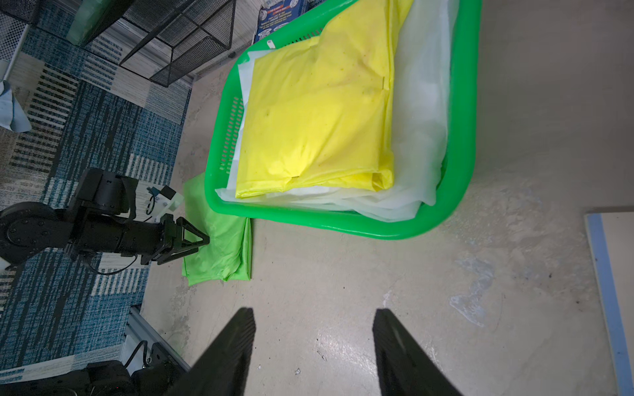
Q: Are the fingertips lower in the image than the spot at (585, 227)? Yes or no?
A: yes
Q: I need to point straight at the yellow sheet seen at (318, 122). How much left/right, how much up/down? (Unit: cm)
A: 0.3 cm right; 4.8 cm up
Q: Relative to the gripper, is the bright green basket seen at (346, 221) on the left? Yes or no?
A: no
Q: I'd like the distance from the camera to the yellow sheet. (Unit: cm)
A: roughly 23.6 cm
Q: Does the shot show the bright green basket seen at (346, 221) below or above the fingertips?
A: above
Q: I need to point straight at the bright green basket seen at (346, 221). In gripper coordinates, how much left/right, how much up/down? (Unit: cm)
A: 3.0 cm right; 2.6 cm down
